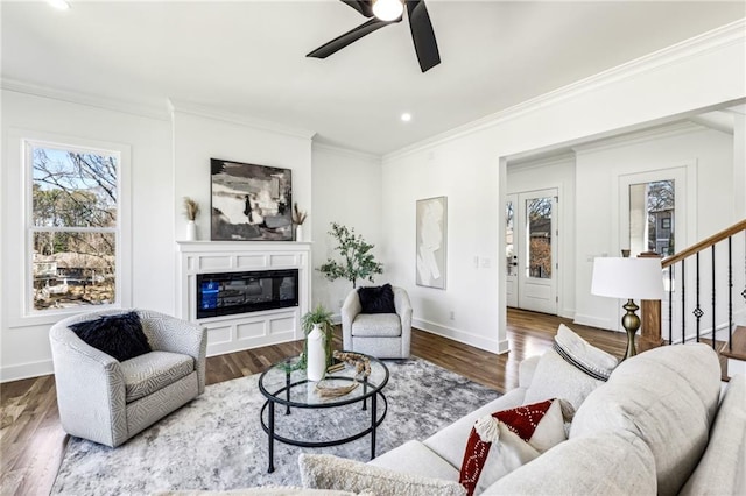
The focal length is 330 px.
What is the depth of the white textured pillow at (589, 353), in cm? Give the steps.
Edge pixels: (554, 336), (612, 372)
Real span ≈ 31.7 cm
Span in the image = √((612 - 554)² + (372 - 336)²) = 68 px
Depth = focal length × real span / span in the image = 330 × 31.7 / 68 = 153.8 cm
